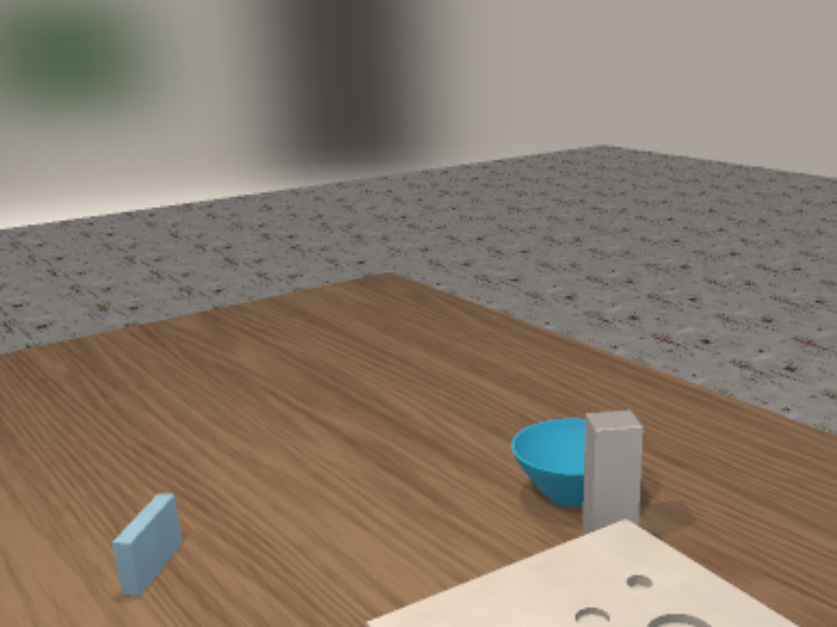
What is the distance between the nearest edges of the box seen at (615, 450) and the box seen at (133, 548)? 29.6 cm
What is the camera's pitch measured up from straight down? 72°
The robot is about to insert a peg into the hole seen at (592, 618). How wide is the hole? 2.0 cm
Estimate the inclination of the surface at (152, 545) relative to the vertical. 0°
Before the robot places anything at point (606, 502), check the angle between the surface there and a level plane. 90°
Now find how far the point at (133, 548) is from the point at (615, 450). 32.9 cm
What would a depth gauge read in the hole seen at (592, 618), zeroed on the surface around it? 0.5 cm
